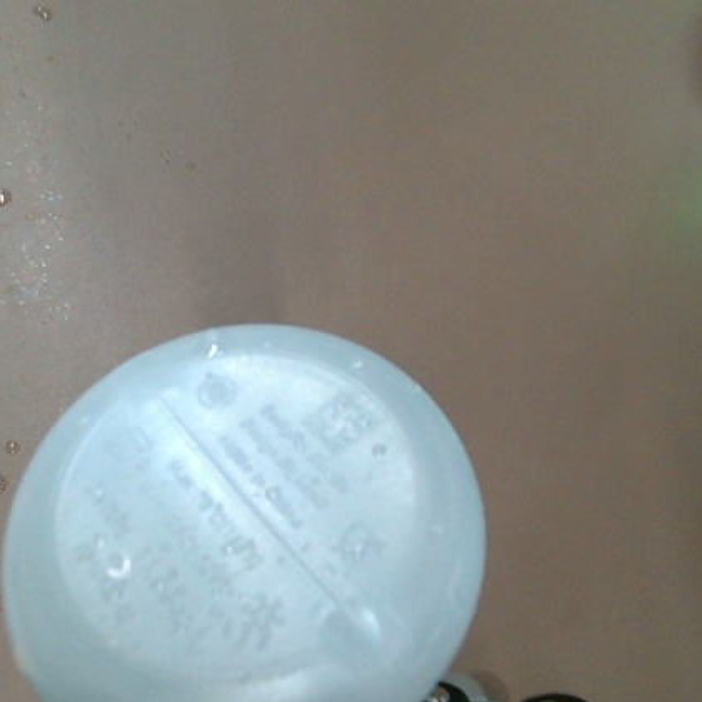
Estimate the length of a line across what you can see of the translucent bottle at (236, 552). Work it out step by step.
Actual size ≈ 8.2 cm
Endpoints: (59, 420), (426, 695)
Apparent size = √((426 - 59)² + (695 - 420)²) = 459 px
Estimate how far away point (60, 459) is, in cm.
10.8
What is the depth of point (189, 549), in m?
0.10
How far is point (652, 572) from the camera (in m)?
0.44
